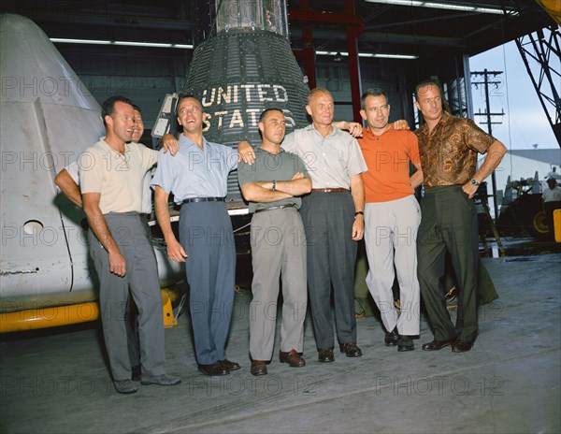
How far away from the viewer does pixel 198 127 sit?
3287 mm

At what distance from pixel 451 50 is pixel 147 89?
10.3 metres

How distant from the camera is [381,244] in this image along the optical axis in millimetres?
3592

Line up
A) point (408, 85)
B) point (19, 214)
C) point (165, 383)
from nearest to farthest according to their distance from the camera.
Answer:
point (165, 383) → point (19, 214) → point (408, 85)

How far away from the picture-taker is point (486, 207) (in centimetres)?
1078

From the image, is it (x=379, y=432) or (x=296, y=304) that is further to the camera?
(x=296, y=304)

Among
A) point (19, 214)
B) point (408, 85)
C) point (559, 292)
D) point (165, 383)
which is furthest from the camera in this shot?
point (408, 85)

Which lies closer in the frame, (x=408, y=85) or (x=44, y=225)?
(x=44, y=225)

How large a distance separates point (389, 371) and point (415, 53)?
18096 mm

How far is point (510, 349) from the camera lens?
3.40 meters

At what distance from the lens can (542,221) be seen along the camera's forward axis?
1309cm

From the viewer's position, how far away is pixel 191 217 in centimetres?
316

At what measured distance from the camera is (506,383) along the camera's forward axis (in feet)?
9.12

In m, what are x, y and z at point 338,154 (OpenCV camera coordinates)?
(0.36, -0.39, 3.44)

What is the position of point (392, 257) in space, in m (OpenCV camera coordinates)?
(0.74, 0.27, 3.63)

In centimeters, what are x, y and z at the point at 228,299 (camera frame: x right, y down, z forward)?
(-31, 49, 330)

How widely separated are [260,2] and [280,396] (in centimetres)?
329

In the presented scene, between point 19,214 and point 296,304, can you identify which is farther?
point 19,214

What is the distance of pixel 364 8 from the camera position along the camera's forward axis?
1730 centimetres

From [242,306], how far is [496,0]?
1291cm

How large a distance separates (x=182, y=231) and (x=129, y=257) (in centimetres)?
33

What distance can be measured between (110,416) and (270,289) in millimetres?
1103

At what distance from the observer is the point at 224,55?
450 cm
